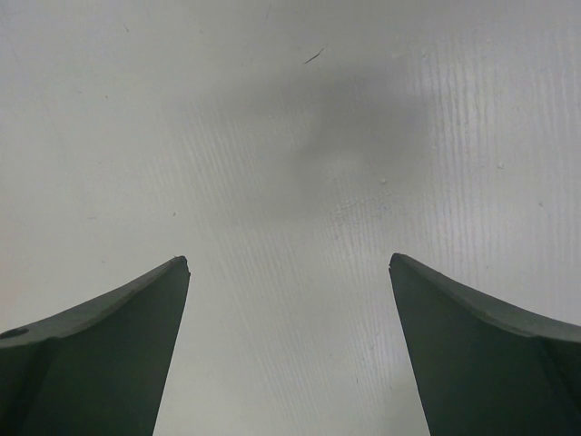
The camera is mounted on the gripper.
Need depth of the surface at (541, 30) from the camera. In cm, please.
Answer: 18.5 centimetres.
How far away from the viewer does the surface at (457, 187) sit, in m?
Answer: 0.223 metres.
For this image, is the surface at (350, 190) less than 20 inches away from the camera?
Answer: Yes.
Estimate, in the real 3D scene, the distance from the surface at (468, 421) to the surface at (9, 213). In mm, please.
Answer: 400 millimetres.
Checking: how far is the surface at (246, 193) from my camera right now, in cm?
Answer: 26.1 centimetres.
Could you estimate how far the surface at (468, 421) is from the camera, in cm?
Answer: 8.7 centimetres.
